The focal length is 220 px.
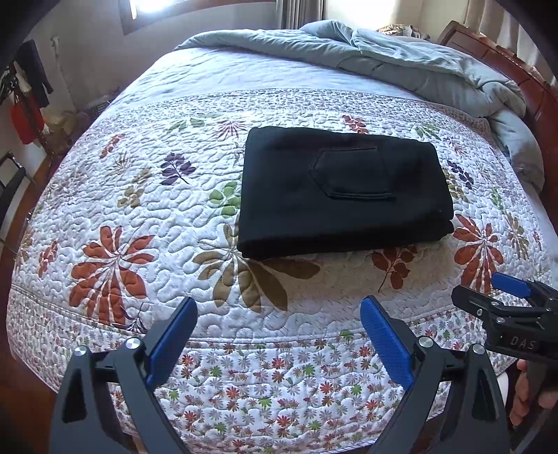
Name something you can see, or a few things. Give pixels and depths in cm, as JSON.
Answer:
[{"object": "floral quilt", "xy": [146, 223], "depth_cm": 26.4}, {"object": "black pants", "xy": [343, 190], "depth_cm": 24.9}]

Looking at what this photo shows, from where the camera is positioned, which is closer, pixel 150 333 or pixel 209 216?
pixel 150 333

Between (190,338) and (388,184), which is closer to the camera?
(190,338)

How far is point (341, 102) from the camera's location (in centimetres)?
47.2

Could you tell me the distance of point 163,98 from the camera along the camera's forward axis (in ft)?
1.717

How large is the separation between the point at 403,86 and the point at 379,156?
65.7cm

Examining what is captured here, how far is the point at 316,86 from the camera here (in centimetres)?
53.9

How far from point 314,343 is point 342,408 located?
0.085 meters

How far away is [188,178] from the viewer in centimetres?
31.2

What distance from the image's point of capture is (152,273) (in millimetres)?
229

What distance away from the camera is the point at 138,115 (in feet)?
1.495

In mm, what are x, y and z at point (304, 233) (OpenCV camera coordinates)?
(27, -4, 222)

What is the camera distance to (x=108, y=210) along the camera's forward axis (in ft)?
0.901

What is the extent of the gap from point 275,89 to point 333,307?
0.586 meters

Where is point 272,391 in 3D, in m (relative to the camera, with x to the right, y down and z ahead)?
(-0.006, 0.158, 0.179)

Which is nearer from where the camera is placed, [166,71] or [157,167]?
[157,167]

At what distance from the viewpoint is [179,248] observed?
0.250m

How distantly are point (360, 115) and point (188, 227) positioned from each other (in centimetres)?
46.0
